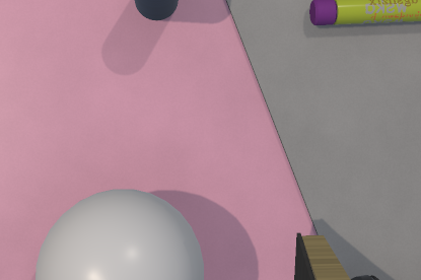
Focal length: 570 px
**Question:** Which way is the ball at (120, 268) from the gripper, left or right?
**Answer:** left

**Question:** For alignment with the marker at (405, 8), how should the TCP move across and up or down in its own frame? (Unit: cm) Count right and up as positive.
**Answer:** 10.9, 1.3

**Question:** In the direction the fingers point, how far is the marker at (405, 8) ahead of the jaws? (Unit: cm)
**Answer:** 17.3

